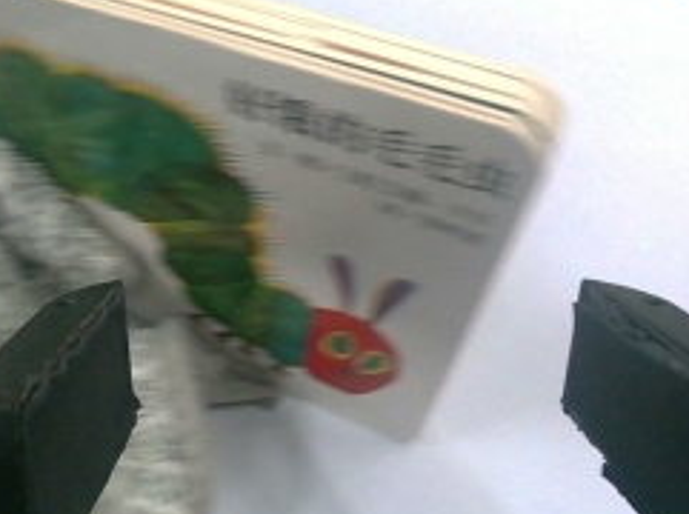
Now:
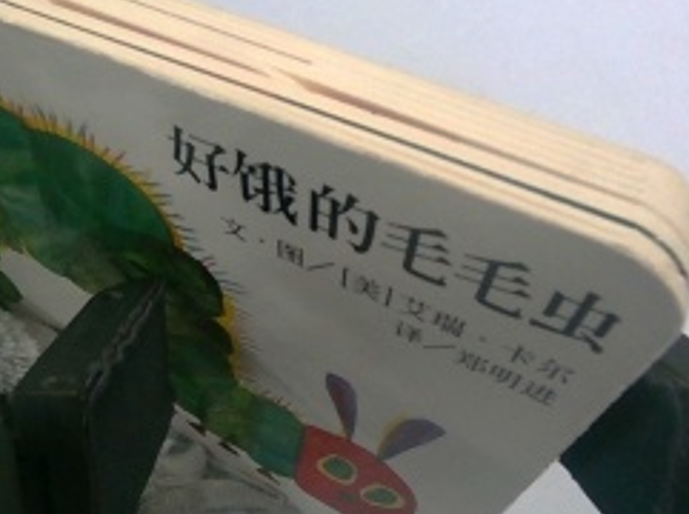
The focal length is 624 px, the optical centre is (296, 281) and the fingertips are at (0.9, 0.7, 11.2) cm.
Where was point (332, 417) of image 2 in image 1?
[333, 295]
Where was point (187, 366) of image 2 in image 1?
[214, 274]
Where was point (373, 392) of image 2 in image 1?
[364, 263]
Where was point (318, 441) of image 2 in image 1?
[323, 321]
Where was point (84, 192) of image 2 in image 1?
[150, 136]
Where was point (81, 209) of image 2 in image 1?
[146, 150]
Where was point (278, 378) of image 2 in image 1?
[295, 267]
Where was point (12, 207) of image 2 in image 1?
[88, 155]
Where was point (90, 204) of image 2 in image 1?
[153, 144]
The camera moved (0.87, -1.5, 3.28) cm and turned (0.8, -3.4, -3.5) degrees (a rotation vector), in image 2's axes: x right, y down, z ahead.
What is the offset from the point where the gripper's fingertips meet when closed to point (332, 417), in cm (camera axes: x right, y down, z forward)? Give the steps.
Same point in image 1: (333, 295)
Lens distortion: small
Corrected for the turn = (333, 295) rotated by (-0.8, 3.4, 3.5) degrees = (369, 307)
Disparity in y = 307 − 417 = -110 px
Pixels from centre = 307 − 281 = 26 px
Depth = (focal length × move down − pixels from centre × move ahead) ÷ disparity = (624 × (-1.5) − 26 × 3.28) ÷ (-110) = (-936 − 85.28) ÷ (-110) = -1021.28 ÷ (-110) = 9.3 cm
Right of the camera = (x − centre x) × depth ÷ focal length = (332 − 296) × 9.3 ÷ 624 = 0.5 cm
Down from the camera = (y − centre y) × depth ÷ focal length = (417 − 281) × 9.3 ÷ 624 = 2.0 cm
Offset = (right, down, depth) − fingertips = (0.5, 2.0, 9.3) − (0.9, 0.7, 11.2) = (-0.4, 1.3, -1.9) cm
Is that point where the fingertips would close? yes
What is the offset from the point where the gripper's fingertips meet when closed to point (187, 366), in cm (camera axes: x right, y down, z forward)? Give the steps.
Same point in image 1: (214, 274)
Lens distortion: small
Corrected for the turn = (214, 274) rotated by (-0.8, 3.4, 3.5) degrees = (252, 279)
Disparity in y = 279 − 366 = -87 px
Pixels from centre = 279 − 281 = -2 px
Depth = (focal length × move down − pixels from centre × move ahead) ÷ disparity = (624 × (-1.5) − (-2) × 3.28) ÷ (-87) = (-936 − (-6.56)) ÷ (-87) = -929.44 ÷ (-87) = 10.7 cm
Right of the camera = (x − centre x) × depth ÷ focal length = (187 − 296) × 10.7 ÷ 624 = -1.9 cm
Down from the camera = (y − centre y) × depth ÷ focal length = (366 − 281) × 10.7 ÷ 624 = 1.5 cm
Offset = (right, down, depth) − fingertips = (-1.9, 1.5, 10.7) − (0.9, 0.7, 11.2) = (-2.8, 0.8, -0.5) cm
Is that point where the fingertips would close? maybe
